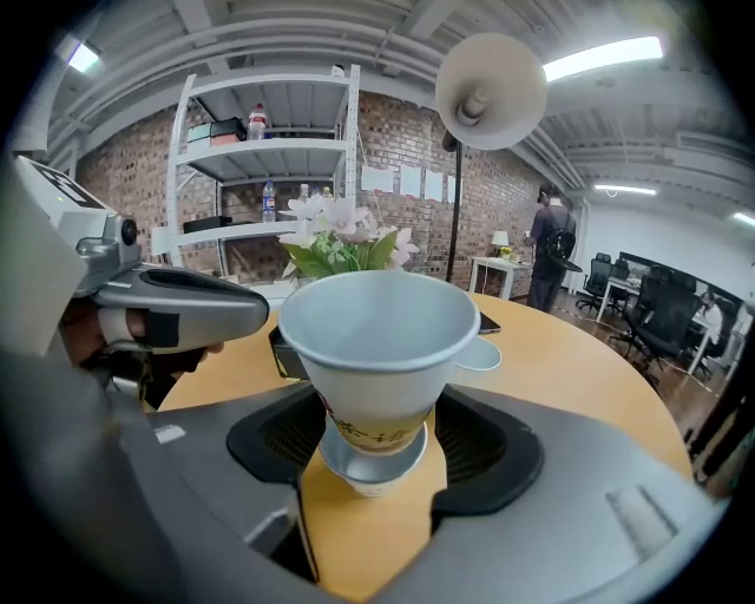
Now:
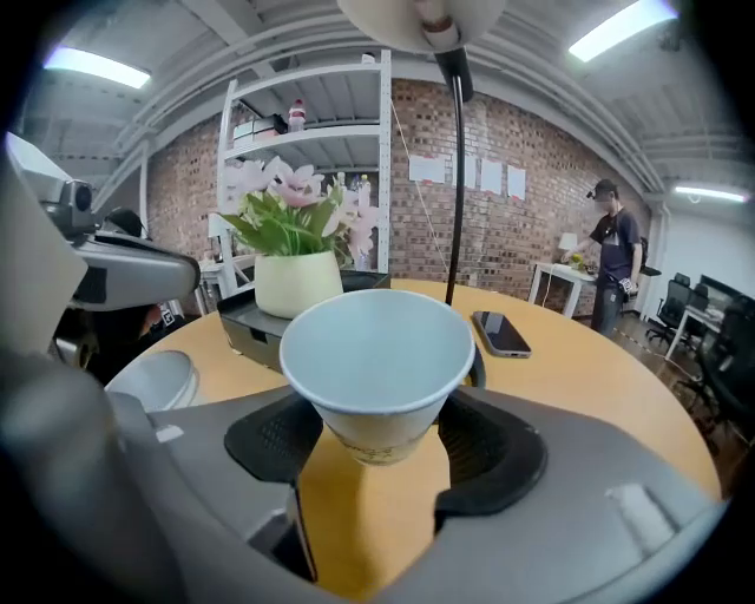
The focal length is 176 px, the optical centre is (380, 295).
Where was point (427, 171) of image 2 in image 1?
[378, 181]
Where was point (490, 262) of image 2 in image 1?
[434, 261]
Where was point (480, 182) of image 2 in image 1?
[424, 191]
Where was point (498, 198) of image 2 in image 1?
[439, 205]
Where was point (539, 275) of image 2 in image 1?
[476, 268]
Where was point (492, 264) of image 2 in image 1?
[436, 263]
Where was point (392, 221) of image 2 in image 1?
hidden
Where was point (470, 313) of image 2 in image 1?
hidden
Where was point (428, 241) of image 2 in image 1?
hidden
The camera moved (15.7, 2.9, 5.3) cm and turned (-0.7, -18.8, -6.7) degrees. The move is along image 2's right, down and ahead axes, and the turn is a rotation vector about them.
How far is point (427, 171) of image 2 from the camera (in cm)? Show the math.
Match in image 1: (378, 181)
Lens distortion: too large to triangulate
Depth ~ 123.6 cm
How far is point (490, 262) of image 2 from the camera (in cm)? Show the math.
Match in image 1: (434, 261)
Lens distortion: too large to triangulate
Depth ~ 149.8 cm
